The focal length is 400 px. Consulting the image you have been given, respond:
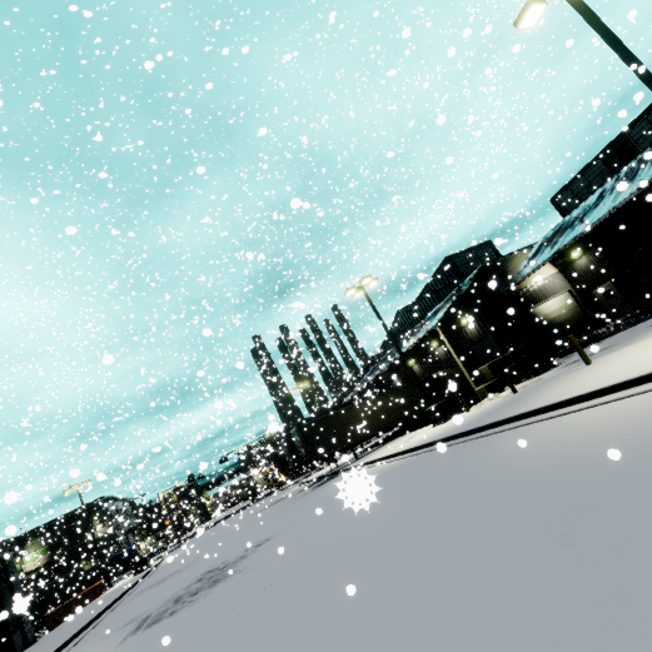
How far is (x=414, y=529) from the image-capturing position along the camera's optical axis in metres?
6.84

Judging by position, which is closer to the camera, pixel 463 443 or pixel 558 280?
pixel 463 443

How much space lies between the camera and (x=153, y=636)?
29.7 ft

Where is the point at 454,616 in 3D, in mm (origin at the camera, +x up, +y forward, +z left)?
(-2694, 3593, -1188)

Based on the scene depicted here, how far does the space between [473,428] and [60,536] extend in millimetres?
91831

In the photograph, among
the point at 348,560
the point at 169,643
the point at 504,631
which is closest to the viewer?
the point at 504,631

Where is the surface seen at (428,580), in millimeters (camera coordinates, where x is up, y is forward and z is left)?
(-3029, 4629, -1213)

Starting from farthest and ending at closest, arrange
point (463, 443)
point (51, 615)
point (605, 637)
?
point (51, 615) → point (463, 443) → point (605, 637)

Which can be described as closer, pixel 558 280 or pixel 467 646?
pixel 467 646

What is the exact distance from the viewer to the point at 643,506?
3.85 m

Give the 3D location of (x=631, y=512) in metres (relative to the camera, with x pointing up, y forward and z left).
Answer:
(-1.82, 3.85, -2.94)

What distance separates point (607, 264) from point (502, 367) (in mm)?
10830

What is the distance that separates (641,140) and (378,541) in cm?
3122

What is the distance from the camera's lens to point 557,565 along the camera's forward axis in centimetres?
358

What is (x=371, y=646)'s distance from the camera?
3.81 meters

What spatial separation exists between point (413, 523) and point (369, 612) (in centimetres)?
291

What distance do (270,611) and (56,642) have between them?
51.4ft

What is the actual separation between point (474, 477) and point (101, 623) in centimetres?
1767

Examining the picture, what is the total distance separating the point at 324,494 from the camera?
20.4 metres

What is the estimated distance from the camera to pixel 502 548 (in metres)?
4.45

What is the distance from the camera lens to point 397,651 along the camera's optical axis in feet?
11.5

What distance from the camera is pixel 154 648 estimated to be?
26.0 ft

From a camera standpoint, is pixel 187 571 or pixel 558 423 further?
pixel 187 571
